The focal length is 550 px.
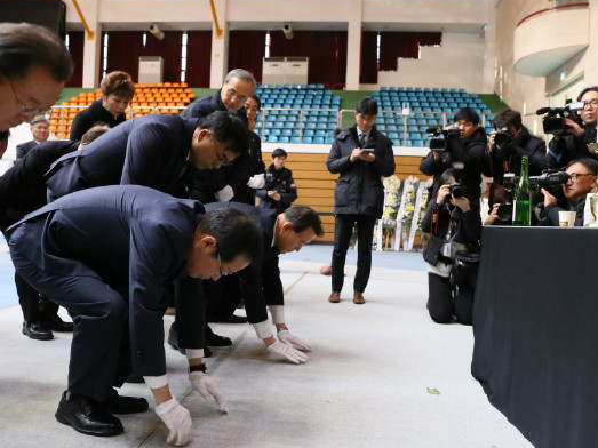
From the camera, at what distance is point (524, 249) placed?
1603 mm

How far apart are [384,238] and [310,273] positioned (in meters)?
4.95

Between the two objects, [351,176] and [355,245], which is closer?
[351,176]

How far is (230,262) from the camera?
4.56ft

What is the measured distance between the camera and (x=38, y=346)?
2.29 m

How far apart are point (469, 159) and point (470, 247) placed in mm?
515

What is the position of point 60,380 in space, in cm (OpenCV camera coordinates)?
(-83, 54, 187)

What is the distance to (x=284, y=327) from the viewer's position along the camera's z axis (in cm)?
247

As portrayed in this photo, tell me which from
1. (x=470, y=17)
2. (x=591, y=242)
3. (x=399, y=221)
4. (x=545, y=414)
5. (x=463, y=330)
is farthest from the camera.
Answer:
(x=470, y=17)

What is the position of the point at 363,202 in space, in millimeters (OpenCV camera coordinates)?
(438, -145, 3754)

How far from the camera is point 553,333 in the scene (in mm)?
1273

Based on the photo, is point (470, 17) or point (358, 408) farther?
point (470, 17)

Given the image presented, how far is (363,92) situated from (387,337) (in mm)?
11947

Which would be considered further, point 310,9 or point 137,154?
point 310,9

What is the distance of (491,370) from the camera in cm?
196

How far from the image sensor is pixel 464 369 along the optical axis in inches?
90.4

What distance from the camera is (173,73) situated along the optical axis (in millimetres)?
16140

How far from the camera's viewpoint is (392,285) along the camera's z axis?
16.2 ft

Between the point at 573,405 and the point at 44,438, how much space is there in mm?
1259

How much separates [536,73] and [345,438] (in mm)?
10549

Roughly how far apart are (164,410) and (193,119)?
42.1 inches

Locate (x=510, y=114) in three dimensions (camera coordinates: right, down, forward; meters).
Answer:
(1.25, -0.65, 3.27)

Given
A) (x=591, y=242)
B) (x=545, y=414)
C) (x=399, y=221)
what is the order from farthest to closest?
(x=399, y=221)
(x=545, y=414)
(x=591, y=242)
